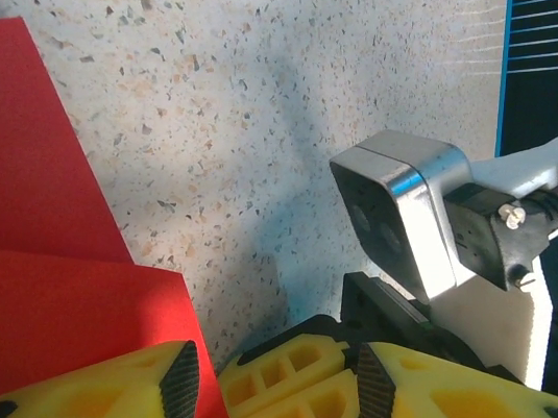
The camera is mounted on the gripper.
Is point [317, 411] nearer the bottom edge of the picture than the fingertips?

Yes.

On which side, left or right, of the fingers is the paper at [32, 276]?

Relative to my fingers, the paper at [32, 276] is on my left.

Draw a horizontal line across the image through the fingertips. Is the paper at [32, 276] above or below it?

In the image, the paper at [32, 276] is above the fingertips.

